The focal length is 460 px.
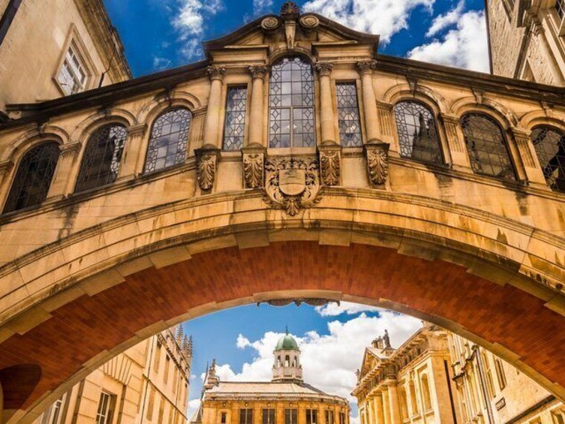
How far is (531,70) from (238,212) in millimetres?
11042

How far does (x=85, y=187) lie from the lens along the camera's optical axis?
991cm

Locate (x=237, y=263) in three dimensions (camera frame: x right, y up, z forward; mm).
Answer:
(-936, -1078, 9623)

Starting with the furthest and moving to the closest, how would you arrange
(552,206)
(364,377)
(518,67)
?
1. (364,377)
2. (518,67)
3. (552,206)

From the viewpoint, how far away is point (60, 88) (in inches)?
558

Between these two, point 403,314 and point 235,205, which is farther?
point 403,314

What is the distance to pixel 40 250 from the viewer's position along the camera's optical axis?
877cm

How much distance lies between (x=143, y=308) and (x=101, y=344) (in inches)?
59.1

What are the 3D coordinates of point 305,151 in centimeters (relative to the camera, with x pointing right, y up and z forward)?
(46, 124, 939)

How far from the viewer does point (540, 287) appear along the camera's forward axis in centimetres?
810

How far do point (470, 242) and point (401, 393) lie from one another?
144 ft

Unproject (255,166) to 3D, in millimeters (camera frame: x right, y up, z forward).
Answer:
(-529, 900, 9067)

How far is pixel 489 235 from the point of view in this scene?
27.0 ft

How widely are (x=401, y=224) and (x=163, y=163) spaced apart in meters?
5.14

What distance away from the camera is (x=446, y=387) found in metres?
36.1

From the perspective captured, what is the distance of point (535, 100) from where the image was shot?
1024 cm

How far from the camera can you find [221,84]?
10.5 meters

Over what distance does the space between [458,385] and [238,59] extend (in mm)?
25051

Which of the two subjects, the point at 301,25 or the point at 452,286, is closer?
the point at 452,286

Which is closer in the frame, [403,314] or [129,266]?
[129,266]

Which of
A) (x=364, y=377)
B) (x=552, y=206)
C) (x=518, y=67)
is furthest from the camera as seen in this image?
(x=364, y=377)

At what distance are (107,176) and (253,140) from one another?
10.7 feet

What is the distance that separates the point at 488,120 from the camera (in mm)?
10220
